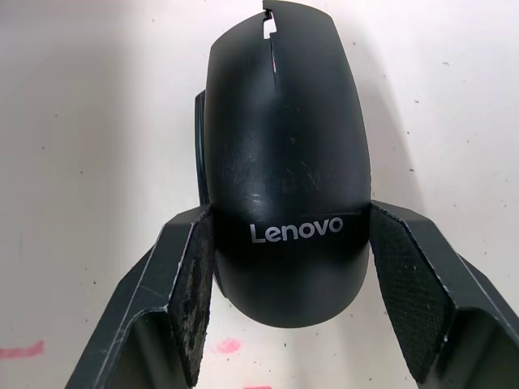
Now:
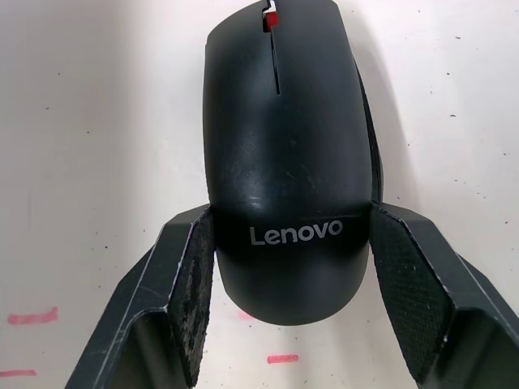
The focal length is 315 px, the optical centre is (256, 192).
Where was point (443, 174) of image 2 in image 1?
hidden
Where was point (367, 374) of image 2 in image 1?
out of view
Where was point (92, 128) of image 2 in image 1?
[86, 169]
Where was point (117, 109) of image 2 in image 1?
[112, 153]
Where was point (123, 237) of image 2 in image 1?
[112, 272]
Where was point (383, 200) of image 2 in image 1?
hidden
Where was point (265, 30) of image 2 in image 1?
moved
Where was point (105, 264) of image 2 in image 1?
[93, 299]
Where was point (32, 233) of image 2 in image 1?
[23, 268]
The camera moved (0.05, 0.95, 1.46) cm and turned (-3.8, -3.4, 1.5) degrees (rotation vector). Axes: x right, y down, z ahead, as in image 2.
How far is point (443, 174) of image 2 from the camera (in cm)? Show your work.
In image 1: hidden, so can't triangulate
Depth by eye ≈ 12.2 cm
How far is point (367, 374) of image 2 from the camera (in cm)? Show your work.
In image 1: out of view, so can't triangulate
Depth by eye ≈ 11.0 cm
